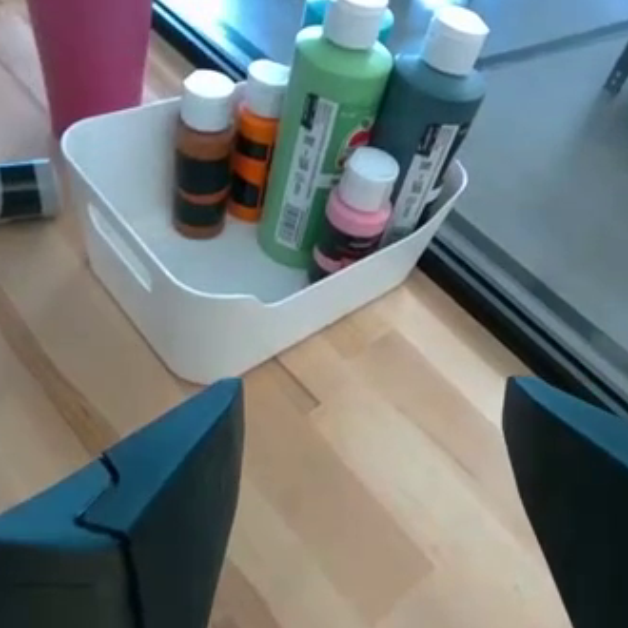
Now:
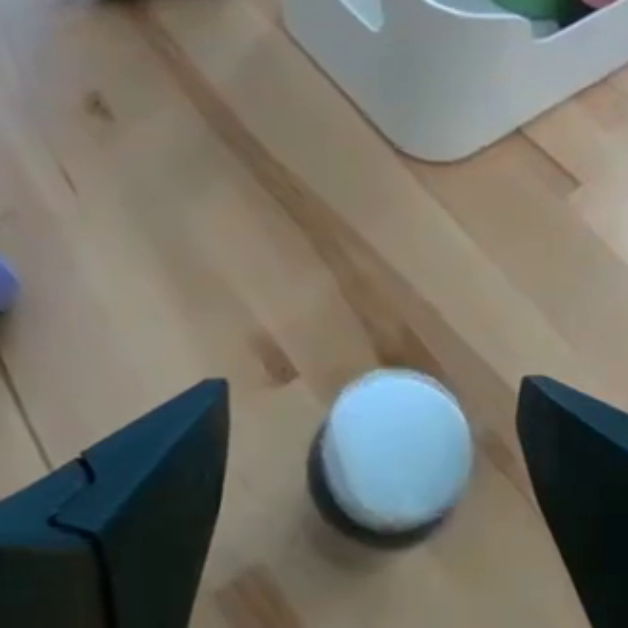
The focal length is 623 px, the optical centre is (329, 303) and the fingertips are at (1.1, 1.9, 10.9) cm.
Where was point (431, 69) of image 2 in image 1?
[189, 325]
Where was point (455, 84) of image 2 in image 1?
[209, 336]
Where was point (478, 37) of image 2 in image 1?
[222, 309]
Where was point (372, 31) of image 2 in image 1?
[147, 291]
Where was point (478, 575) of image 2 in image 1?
out of view
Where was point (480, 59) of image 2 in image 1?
[225, 324]
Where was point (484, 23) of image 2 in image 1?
[224, 301]
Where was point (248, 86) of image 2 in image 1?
[54, 317]
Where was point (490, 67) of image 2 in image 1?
[233, 326]
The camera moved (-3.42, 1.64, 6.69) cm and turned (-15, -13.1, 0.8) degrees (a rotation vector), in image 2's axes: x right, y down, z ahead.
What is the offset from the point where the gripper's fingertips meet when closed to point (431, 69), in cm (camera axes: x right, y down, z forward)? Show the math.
In image 1: (189, 325)
Lens distortion: small
Without the rotation = (189, 325) rotated by (15, 13.1, -0.8) degrees = (332, 161)
Shift in x = 332 − 431 = -99 px
Pixels from centre = 332 − 329 = 3 px
Depth = (focal length × move right − pixels from centre × move ahead) / shift = (623 × (-3.42) − 3 × 6.69) / (-99) = (-2130.66 − 20.07) / (-99) = -2150.73 / (-99) = 21.7 cm
Right of the camera = (x − centre x) × depth / focal length = (431 − 329) × 21.7 / 623 = 3.6 cm
Down from the camera = (y − centre y) × depth / focal length = (69 − 303) × 21.7 / 623 = -8.2 cm
From the fingertips = (right, down, depth) − fingertips = (3.6, -8.2, 21.7) − (1.1, 1.9, 10.9) = (2.5, -10.1, 10.8) cm
Between the fingers? no
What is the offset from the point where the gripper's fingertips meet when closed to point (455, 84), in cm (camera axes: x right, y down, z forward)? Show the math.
In image 1: (209, 336)
Lens distortion: small
Without the rotation = (209, 336) rotated by (15, 13.1, -0.8) degrees = (352, 172)
Shift in x = 352 − 455 = -103 px
Pixels from centre = 352 − 329 = 23 px
Depth = (focal length × move right − pixels from centre × move ahead) / shift = (623 × (-3.42) − 23 × 6.69) / (-103) = (-2130.66 − 153.87) / (-103) = -2284.53 / (-103) = 22.2 cm
Right of the camera = (x − centre x) × depth / focal length = (455 − 329) × 22.2 / 623 = 4.5 cm
Down from the camera = (y − centre y) × depth / focal length = (84 − 303) × 22.2 / 623 = -7.8 cm
From the fingertips = (right, down, depth) − fingertips = (4.5, -7.8, 22.2) − (1.1, 1.9, 10.9) = (3.4, -9.7, 11.3) cm
Between the fingers? no
